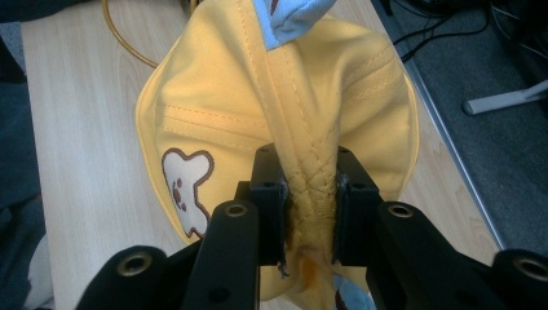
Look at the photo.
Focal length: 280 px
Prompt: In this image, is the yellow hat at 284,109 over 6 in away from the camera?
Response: Nope

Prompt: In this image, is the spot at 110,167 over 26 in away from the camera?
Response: Nope

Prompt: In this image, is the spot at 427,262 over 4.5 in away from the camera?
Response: Nope

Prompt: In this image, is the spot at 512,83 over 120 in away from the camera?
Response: Nope

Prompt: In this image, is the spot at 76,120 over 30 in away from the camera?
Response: Nope

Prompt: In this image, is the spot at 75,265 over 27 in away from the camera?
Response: Nope

